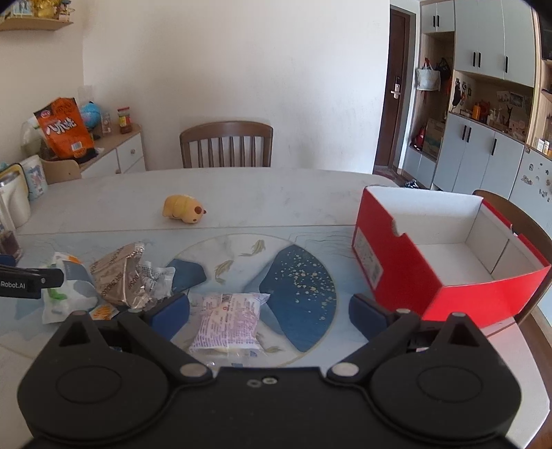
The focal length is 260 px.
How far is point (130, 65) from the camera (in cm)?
94.2
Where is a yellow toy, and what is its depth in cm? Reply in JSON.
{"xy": [183, 208], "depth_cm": 43.1}
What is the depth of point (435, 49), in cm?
194.2
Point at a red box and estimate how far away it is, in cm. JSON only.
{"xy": [435, 255], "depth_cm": 39.4}
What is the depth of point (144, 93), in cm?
104.7
